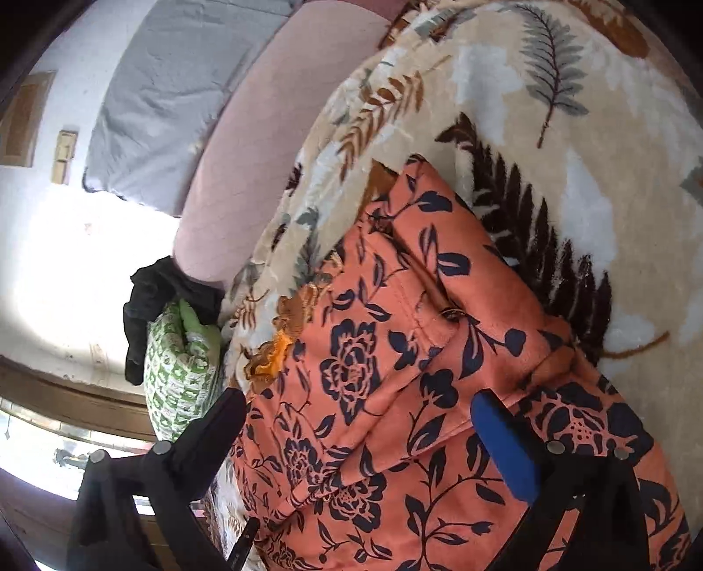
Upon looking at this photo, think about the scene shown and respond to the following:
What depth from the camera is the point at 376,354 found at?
0.181 m

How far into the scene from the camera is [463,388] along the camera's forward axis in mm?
126

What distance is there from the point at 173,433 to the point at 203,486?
67.1cm

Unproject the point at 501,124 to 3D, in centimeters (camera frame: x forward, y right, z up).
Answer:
(14.1, 10.4, 13.3)

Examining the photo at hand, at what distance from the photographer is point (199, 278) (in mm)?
494

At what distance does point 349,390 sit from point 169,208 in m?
0.590

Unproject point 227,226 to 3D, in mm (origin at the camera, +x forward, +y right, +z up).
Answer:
(439, -236, 152)

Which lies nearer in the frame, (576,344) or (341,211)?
(576,344)

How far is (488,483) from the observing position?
0.107 m

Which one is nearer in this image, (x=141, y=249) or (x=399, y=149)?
(x=399, y=149)

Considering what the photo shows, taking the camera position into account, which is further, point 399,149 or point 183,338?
point 183,338

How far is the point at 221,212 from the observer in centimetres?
42.6

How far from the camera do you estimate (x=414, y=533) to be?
0.127m

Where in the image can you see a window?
[44, 439]

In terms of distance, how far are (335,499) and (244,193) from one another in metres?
0.457

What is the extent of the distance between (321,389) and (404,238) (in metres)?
0.138

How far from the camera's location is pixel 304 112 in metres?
0.336

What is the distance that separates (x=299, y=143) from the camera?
0.366m
